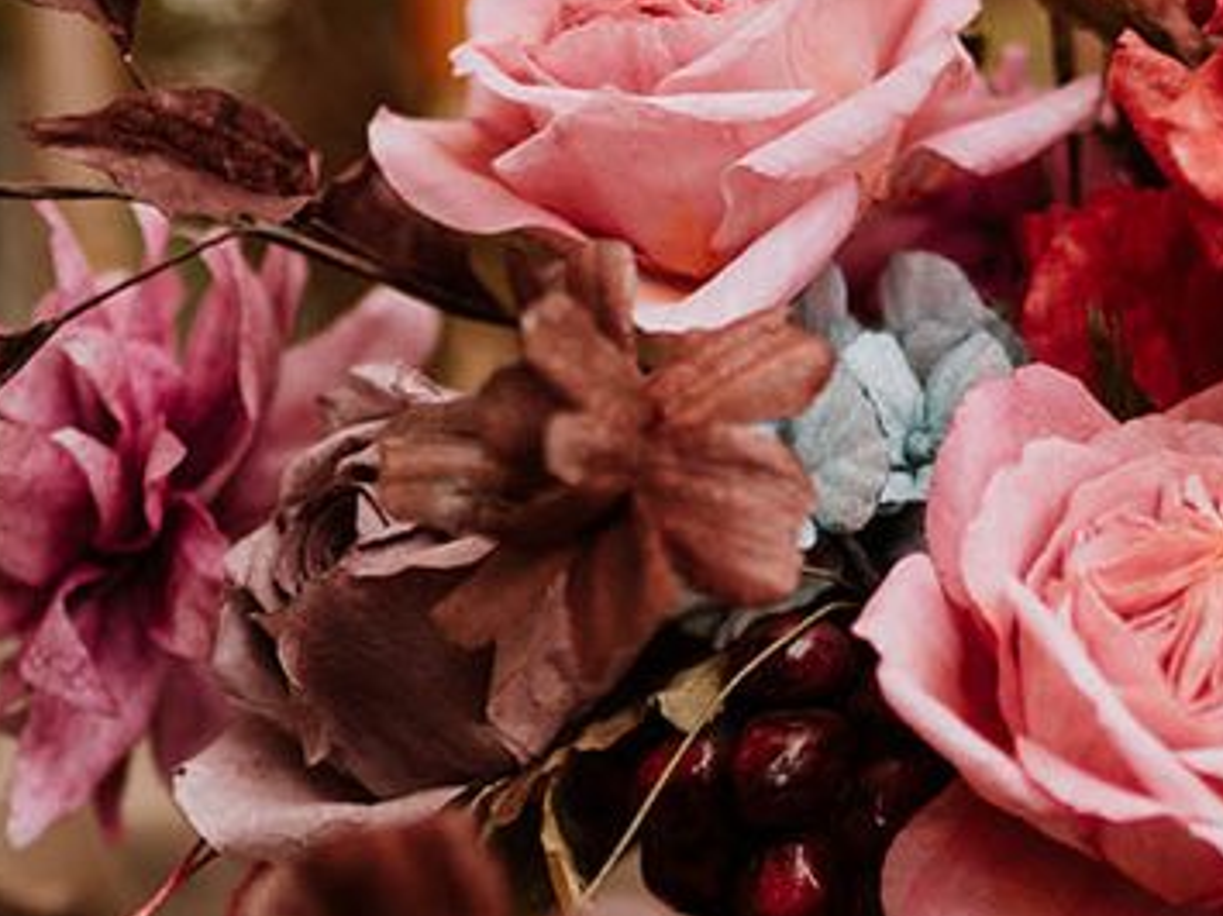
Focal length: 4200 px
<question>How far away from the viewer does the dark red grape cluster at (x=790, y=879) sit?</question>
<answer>56 centimetres</answer>
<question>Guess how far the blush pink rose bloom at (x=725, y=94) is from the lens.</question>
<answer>56 centimetres</answer>
